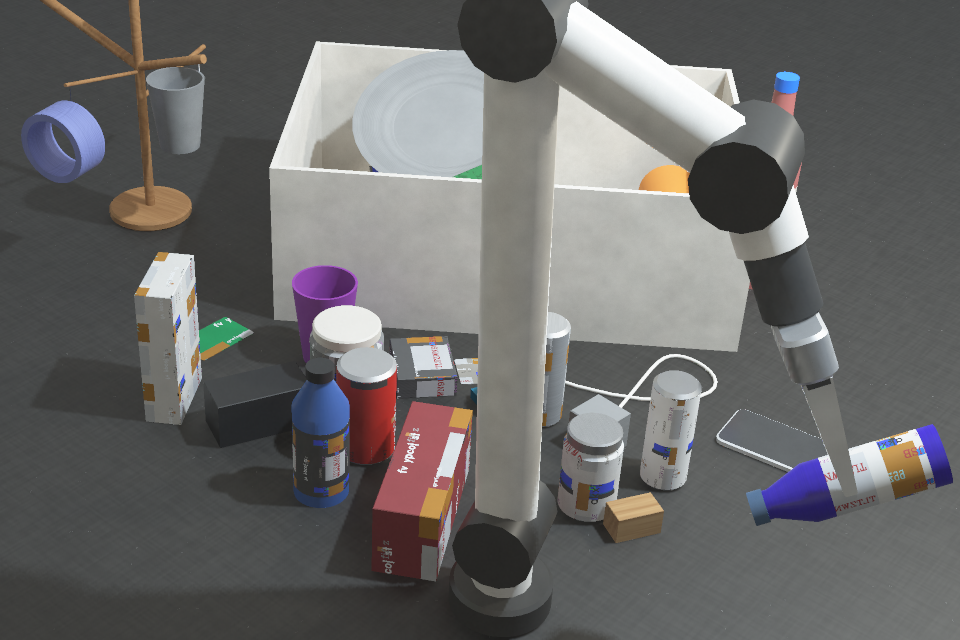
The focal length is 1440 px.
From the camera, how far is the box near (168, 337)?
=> around 160 centimetres
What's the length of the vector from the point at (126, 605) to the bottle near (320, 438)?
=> around 26 centimetres
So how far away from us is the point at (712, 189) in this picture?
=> around 113 centimetres
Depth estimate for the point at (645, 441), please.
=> around 160 centimetres
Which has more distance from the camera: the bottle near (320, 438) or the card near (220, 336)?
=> the card
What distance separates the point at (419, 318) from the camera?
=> around 185 centimetres
